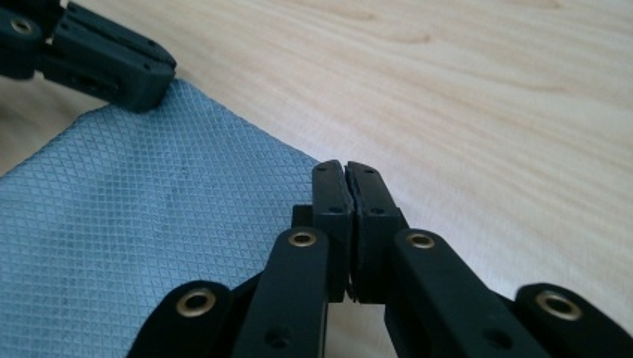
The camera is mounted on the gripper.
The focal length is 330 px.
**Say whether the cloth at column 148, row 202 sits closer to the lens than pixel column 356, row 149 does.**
yep

